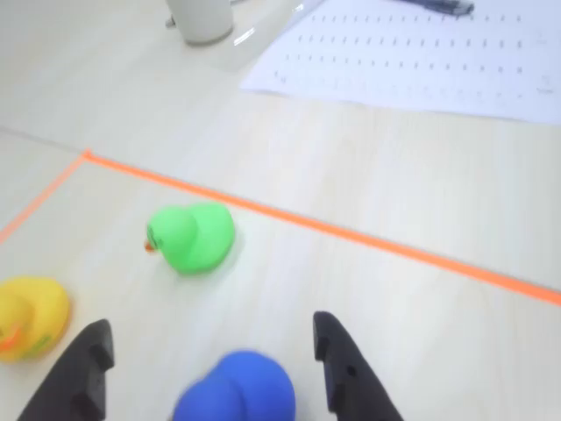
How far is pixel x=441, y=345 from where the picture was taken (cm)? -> 17.1
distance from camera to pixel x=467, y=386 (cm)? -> 15.5
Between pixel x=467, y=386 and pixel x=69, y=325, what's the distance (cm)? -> 25.6
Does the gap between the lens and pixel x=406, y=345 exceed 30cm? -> No
